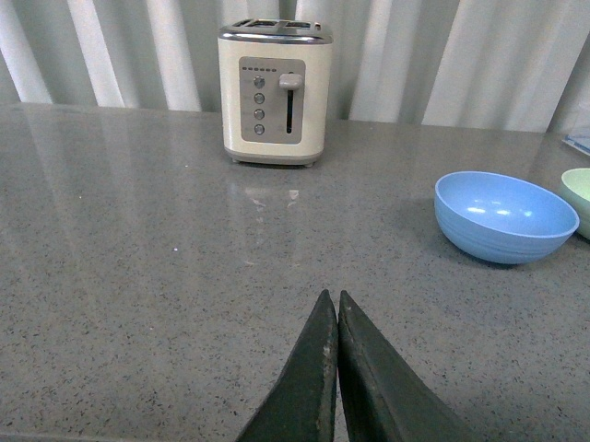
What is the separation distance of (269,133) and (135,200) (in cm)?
19.5

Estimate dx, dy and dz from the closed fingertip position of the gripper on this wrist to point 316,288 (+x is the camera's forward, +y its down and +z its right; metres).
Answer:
(0.226, 0.034, 0.011)

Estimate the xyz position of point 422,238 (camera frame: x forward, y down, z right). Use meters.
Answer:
(0.404, 0.014, 0.141)

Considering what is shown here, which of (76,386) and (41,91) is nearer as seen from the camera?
(76,386)

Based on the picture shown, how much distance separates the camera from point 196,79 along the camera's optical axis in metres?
0.760

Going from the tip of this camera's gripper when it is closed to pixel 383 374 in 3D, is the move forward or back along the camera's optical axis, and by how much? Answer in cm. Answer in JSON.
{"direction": "back", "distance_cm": 3.3}

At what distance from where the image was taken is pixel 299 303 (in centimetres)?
31.1

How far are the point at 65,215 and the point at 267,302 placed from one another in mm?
274

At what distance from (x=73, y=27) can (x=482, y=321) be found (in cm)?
86.1

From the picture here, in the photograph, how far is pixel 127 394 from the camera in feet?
0.769

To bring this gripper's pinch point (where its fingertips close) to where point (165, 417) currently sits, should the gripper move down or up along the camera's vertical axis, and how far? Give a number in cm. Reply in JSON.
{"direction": "down", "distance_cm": 9.5}

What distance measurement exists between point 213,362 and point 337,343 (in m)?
0.198

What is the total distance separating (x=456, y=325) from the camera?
0.296 metres

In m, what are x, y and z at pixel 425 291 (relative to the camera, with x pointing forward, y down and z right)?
(0.330, 0.058, 0.117)

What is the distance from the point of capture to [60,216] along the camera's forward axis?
1.367 ft

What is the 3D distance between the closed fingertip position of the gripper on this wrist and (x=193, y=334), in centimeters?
20.4

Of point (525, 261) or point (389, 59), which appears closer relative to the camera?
point (525, 261)

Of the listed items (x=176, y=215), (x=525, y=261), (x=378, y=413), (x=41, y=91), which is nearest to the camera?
(x=378, y=413)

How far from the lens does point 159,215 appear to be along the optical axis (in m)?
0.424

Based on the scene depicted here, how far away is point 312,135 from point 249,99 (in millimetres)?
99

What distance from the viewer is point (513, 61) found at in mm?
702

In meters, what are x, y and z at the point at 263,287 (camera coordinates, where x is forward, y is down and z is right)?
(0.326, 0.054, -0.028)

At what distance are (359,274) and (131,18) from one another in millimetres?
690

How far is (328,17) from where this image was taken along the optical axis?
0.671 metres

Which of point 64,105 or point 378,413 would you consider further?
point 64,105

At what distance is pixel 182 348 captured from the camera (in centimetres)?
26.6

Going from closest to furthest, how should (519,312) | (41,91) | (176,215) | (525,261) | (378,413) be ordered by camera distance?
1. (378,413)
2. (519,312)
3. (525,261)
4. (176,215)
5. (41,91)
